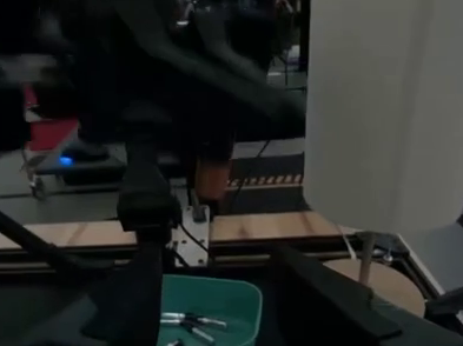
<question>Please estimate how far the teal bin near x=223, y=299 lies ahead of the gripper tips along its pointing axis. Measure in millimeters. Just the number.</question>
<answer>317</answer>
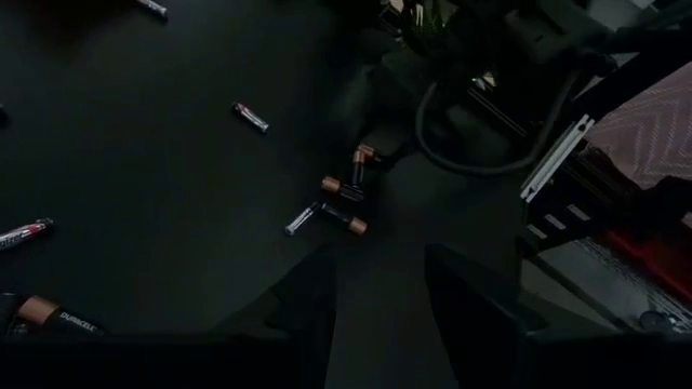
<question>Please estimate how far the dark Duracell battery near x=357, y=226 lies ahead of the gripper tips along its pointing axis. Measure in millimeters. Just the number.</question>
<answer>227</answer>
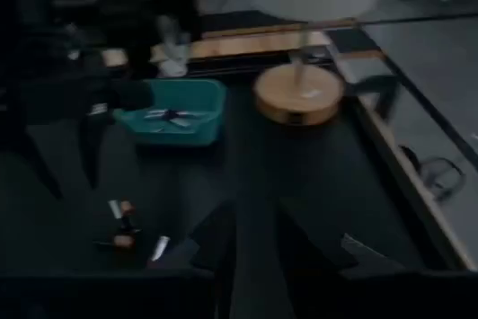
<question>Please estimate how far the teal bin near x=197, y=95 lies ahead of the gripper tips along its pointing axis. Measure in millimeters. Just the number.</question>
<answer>390</answer>
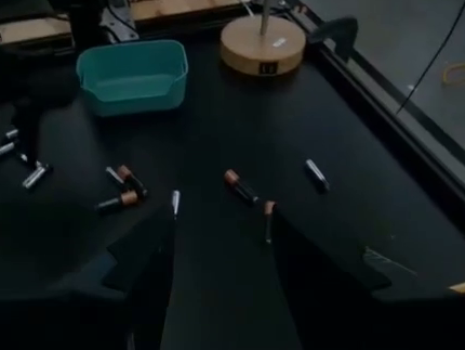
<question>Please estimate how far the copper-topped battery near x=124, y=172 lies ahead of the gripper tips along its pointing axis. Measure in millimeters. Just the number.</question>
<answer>298</answer>
